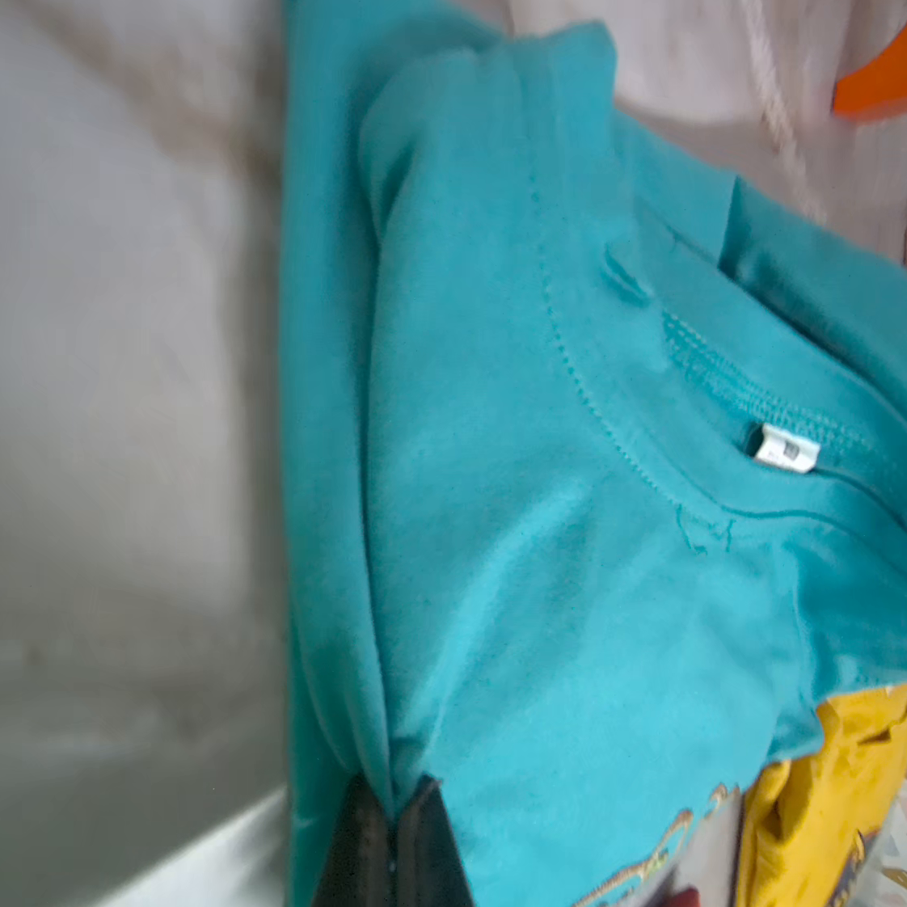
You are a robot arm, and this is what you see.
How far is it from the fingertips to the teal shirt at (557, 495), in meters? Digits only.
0.056
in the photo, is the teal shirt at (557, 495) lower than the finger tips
no
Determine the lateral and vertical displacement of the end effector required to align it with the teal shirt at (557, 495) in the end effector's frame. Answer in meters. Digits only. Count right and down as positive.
[0.027, -0.045]
